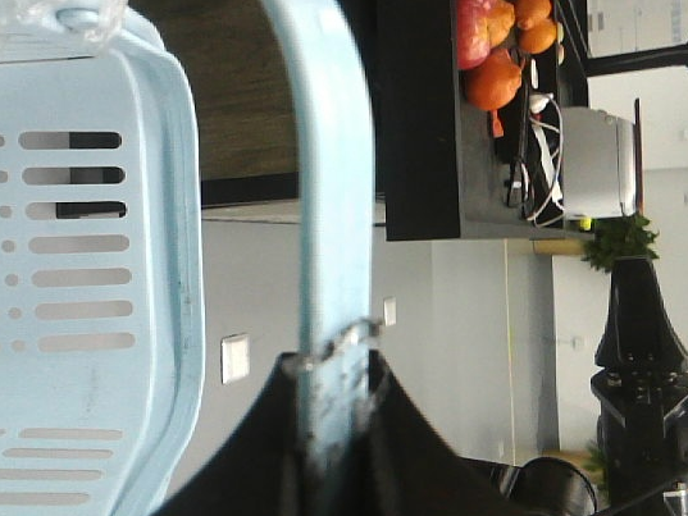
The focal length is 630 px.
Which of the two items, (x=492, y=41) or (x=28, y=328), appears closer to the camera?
(x=28, y=328)

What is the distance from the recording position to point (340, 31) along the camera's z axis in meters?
0.10

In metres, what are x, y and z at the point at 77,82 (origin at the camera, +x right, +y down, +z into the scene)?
(-0.113, -0.075, 0.267)

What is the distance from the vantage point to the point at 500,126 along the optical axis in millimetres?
1311

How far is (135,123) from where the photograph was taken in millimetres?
280

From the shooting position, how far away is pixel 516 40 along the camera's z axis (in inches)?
62.36

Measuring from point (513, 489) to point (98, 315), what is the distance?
0.43 metres

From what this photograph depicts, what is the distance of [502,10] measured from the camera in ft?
3.33

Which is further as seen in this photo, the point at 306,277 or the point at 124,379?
the point at 124,379

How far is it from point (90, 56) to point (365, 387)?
232mm

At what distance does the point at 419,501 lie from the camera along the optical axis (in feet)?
0.24

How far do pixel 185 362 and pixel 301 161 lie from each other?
0.24 meters

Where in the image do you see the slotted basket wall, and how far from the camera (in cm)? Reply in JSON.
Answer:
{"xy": [51, 290], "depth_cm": 28.1}

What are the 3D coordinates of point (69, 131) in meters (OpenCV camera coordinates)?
(-0.121, -0.056, 0.277)

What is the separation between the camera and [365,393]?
0.10m

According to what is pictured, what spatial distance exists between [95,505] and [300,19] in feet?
0.84

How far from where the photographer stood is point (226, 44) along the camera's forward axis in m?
1.00

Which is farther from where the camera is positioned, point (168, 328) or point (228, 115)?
point (228, 115)
